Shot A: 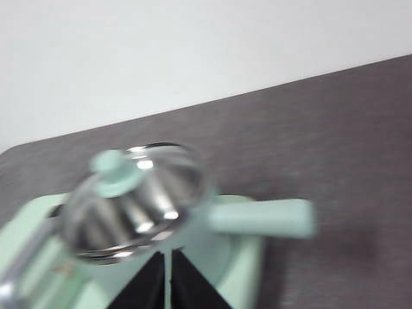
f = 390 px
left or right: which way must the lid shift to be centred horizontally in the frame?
Right
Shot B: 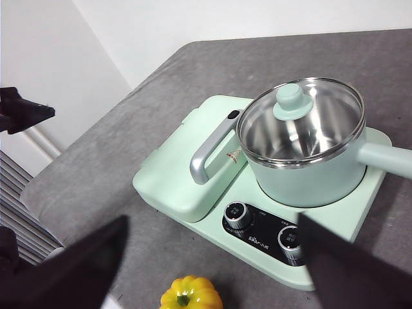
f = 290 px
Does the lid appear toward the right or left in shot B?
Right
